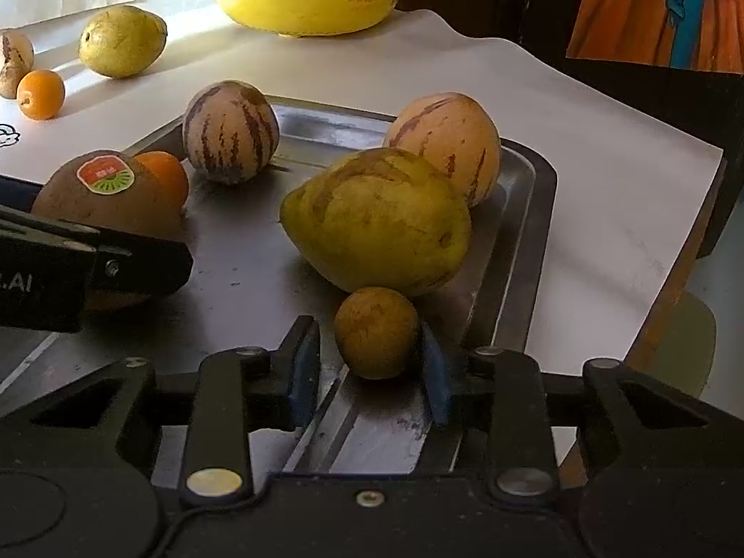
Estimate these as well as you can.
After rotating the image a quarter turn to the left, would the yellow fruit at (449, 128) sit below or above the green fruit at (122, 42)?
Above.
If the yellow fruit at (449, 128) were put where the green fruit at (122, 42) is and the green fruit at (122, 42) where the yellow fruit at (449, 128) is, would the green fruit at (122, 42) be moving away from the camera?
No.
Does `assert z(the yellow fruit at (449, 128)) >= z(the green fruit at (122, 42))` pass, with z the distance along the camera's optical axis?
No.
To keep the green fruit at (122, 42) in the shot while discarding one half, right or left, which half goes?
Right.
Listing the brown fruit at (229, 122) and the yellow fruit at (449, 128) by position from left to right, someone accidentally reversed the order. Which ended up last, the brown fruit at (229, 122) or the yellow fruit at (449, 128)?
The brown fruit.
